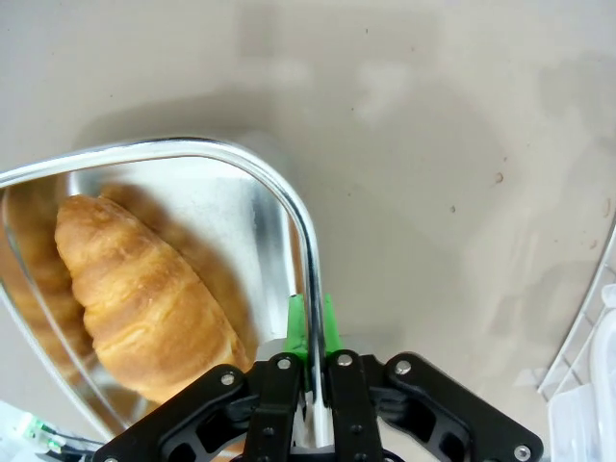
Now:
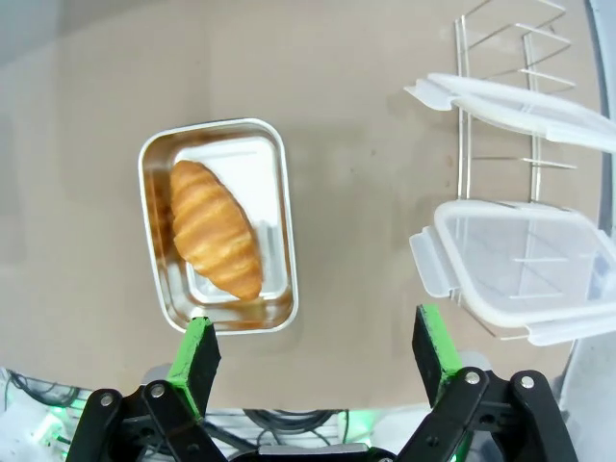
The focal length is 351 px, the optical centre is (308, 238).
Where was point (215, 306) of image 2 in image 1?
hidden
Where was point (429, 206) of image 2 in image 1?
[559, 277]
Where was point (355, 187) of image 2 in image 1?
[453, 243]
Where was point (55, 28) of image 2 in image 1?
out of view
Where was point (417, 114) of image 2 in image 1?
[584, 114]
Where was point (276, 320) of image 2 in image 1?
hidden
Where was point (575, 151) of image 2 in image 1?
out of view
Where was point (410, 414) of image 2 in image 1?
hidden
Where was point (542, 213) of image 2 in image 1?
out of view
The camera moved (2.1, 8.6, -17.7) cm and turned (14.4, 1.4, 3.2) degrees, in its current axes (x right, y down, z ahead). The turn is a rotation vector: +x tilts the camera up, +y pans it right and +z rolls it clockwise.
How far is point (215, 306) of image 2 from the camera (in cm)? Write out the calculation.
Same point in image 1: hidden, so can't triangulate
Depth ≈ 35.6 cm
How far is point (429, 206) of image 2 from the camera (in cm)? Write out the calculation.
Same point in image 1: (559, 277)
Lens distortion: too large to triangulate
Depth ≈ 33.4 cm
